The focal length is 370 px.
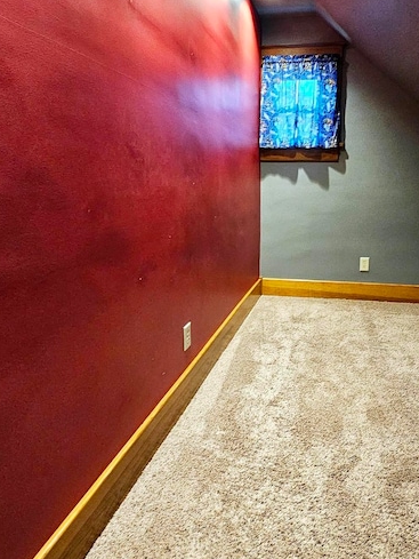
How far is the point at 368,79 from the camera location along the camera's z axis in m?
2.70

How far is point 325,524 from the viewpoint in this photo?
1137mm

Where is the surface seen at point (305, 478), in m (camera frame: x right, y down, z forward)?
(0.35, 0.69, 1.32)

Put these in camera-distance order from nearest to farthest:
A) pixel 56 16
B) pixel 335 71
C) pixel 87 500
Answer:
pixel 56 16 < pixel 87 500 < pixel 335 71

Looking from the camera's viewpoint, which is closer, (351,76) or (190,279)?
(190,279)

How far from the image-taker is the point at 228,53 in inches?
83.9

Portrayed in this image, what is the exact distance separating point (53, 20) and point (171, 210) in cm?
78

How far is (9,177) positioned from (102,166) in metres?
0.33

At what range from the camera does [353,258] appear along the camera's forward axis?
306cm

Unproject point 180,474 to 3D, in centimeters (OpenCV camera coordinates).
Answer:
(-8, 68, 140)

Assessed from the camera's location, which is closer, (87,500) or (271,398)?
(87,500)

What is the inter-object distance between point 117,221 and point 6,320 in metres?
0.46

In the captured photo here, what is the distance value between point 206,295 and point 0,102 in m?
1.38

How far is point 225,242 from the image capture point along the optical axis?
2.32m

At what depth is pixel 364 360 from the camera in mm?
2058

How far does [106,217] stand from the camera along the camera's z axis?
1.17 m

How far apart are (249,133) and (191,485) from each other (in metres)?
2.32

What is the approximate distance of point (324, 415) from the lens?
1630 millimetres

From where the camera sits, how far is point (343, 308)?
2910 millimetres

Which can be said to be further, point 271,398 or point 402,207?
point 402,207

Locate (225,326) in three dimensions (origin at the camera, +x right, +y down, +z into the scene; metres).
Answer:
(0.13, 0.28, 2.36)

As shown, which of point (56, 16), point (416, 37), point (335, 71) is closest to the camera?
point (56, 16)

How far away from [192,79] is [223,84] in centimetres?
49
